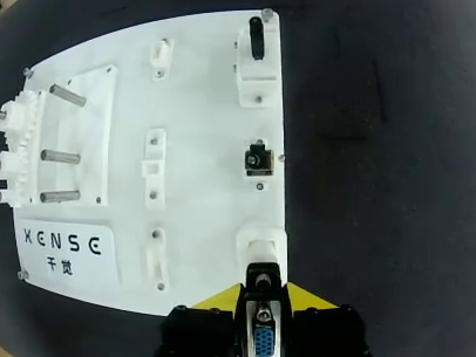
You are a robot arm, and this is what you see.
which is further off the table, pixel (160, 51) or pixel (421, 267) Pixel (160, 51) is higher.
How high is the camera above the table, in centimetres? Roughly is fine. It's 18 centimeters up.
